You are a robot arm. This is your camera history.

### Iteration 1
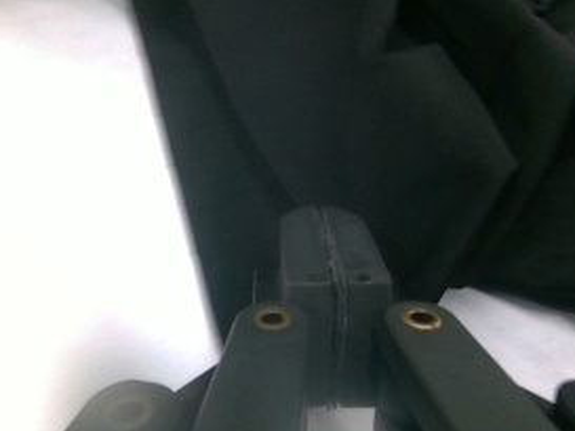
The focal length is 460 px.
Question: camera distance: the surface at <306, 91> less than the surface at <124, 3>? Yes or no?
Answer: Yes

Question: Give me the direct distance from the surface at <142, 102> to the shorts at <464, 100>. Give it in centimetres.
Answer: Approximately 9 centimetres

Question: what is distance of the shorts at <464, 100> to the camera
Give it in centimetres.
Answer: Approximately 12 centimetres


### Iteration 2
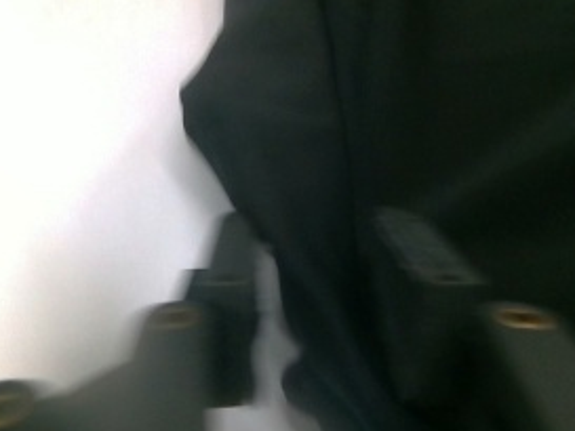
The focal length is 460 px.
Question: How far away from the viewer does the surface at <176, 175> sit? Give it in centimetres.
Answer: Approximately 15 centimetres

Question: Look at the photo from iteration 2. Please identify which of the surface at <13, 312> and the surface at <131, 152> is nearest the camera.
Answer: The surface at <13, 312>


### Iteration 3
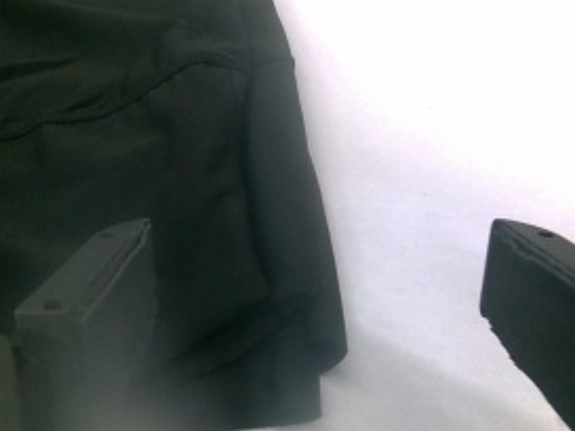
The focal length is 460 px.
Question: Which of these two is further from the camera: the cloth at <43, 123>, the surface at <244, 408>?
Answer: The cloth at <43, 123>

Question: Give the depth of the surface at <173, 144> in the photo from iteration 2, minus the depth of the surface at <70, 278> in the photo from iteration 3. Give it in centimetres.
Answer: 9 centimetres

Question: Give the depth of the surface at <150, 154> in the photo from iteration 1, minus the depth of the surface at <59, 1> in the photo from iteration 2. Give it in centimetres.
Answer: -8 centimetres

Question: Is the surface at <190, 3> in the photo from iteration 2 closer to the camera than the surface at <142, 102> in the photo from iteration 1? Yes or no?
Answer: No

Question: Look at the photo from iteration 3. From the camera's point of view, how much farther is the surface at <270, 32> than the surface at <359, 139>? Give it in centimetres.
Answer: Approximately 3 centimetres

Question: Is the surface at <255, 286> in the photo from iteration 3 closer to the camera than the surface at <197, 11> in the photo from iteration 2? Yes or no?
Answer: Yes

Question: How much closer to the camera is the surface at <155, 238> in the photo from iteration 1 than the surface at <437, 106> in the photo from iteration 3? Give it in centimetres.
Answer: 8 centimetres

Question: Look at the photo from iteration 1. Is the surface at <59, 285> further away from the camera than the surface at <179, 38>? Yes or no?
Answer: No

